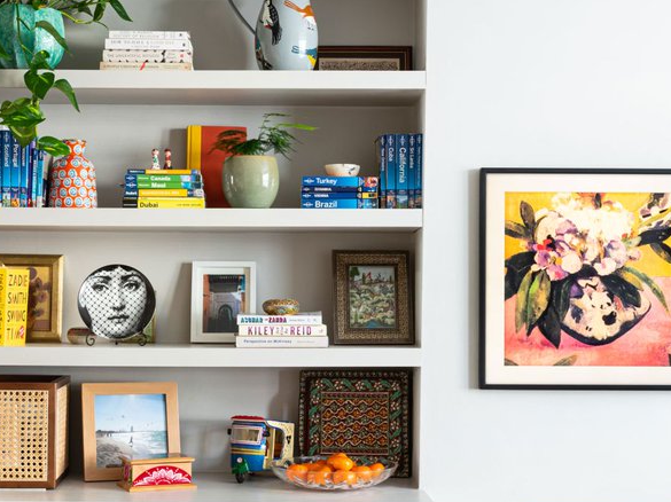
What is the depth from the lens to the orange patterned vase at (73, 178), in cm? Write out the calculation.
Opposite edges: (73, 140), (73, 209)
Physical size parallel to the image plane ≈ 17.9 cm
Apparent size = 209 − 140 = 69 px
Focal length ≈ 1140 px
Depth = focal length × physical size ÷ apparent size = 1140 × 17.9 ÷ 69 = 295.7 cm
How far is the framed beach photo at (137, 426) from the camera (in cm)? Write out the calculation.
Opposite edges: (81, 432), (180, 432)
Physical size parallel to the image plane ≈ 26.4 cm
Apparent size = 180 − 81 = 99 px
Depth = focal length × physical size ÷ apparent size = 1140 × 26.4 ÷ 99 = 304.0 cm
